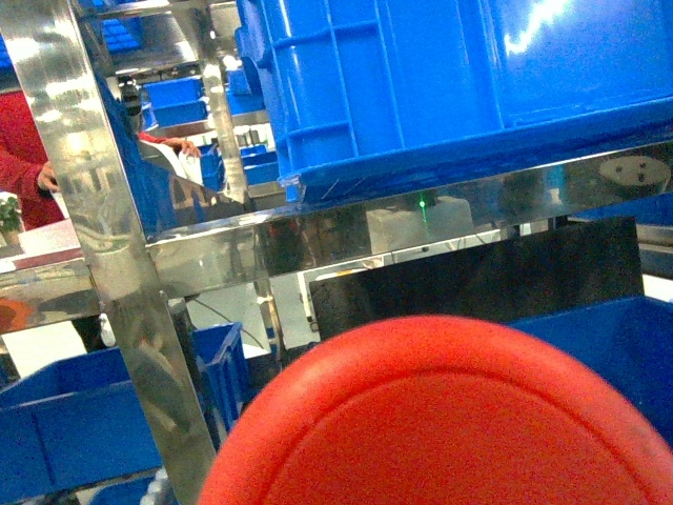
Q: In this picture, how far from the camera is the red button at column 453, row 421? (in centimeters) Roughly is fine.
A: 8 cm
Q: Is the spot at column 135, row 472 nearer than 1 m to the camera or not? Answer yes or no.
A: Yes
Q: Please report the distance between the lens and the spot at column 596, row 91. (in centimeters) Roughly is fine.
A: 29 cm
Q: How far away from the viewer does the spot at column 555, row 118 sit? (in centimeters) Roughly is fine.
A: 29 cm
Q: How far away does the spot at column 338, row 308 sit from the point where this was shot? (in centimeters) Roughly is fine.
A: 60 cm
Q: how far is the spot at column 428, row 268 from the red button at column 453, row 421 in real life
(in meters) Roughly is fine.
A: 0.54 m
